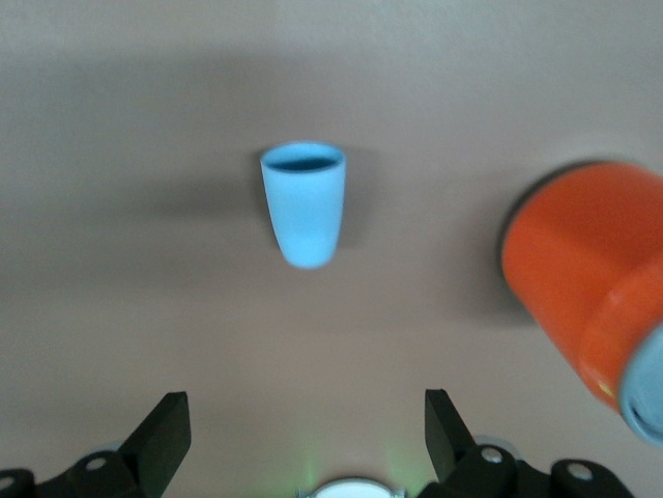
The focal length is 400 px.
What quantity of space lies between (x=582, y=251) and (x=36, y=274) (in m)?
0.56

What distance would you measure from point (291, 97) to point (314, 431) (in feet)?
1.54

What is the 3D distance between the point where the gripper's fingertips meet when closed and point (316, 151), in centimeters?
27.8

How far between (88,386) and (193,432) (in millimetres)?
159

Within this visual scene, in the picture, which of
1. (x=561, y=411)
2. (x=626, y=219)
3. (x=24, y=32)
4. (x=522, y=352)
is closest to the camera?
(x=626, y=219)

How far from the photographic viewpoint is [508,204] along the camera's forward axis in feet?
1.40

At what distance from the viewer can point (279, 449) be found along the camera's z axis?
0.62 metres

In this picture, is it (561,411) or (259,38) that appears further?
(561,411)

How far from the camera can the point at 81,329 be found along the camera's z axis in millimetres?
496

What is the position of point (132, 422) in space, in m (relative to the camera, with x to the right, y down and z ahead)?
(-0.295, 0.251, 0.579)

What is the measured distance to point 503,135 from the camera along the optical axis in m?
0.39

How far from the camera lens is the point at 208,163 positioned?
0.40m

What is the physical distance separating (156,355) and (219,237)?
0.20m

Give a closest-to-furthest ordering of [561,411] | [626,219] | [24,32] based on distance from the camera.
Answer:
[626,219] → [24,32] → [561,411]

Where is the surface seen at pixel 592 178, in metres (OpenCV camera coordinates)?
(0.243, -0.068, 0.375)

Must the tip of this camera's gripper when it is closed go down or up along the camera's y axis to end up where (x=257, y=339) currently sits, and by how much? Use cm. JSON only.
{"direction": "down", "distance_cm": 5.4}

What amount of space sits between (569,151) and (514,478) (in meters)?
0.39

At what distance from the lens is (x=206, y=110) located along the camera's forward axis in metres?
0.38

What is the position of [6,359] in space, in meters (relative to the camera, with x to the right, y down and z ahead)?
(-0.426, 0.141, 0.517)

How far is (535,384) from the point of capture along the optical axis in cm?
55.9

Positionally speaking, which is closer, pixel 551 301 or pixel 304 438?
pixel 551 301

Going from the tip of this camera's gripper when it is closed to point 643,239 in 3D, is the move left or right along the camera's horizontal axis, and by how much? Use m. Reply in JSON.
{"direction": "right", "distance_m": 0.238}

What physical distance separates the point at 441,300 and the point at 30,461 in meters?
0.67

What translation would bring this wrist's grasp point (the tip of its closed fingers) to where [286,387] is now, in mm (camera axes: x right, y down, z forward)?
(-55, 128, 387)

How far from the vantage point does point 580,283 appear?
0.32 meters

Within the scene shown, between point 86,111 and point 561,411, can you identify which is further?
point 561,411

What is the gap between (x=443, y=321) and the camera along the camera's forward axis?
0.50 m
